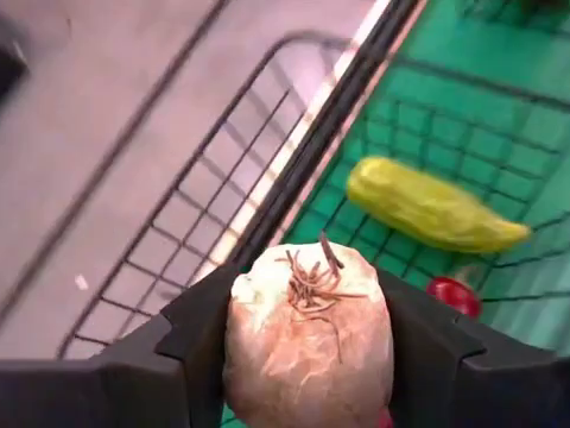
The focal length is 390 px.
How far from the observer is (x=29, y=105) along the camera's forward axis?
2.070 meters

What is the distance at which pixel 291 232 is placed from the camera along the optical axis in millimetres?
348

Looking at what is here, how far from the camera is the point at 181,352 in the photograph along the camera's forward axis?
0.060 metres

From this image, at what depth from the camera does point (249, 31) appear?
167.9 centimetres

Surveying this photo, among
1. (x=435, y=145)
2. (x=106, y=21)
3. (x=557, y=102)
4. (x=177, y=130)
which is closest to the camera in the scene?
(x=557, y=102)

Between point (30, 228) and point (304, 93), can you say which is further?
point (30, 228)

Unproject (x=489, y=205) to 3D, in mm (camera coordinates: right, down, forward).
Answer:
(157, -7, 302)

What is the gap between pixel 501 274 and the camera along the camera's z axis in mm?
282

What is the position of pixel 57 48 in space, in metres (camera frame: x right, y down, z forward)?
(-1.329, -0.968, 2.177)

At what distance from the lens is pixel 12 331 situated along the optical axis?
1490 mm

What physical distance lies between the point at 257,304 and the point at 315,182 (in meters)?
0.280

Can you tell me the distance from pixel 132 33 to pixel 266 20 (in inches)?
30.68

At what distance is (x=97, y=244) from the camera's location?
149.3 cm

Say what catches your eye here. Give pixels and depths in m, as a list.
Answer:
- root tuft [309,283]: 0.084 m

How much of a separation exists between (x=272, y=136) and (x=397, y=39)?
100.5cm

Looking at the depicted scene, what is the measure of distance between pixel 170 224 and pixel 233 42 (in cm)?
86.1

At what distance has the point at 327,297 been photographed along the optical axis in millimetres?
82

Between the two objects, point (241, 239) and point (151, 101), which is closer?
point (241, 239)
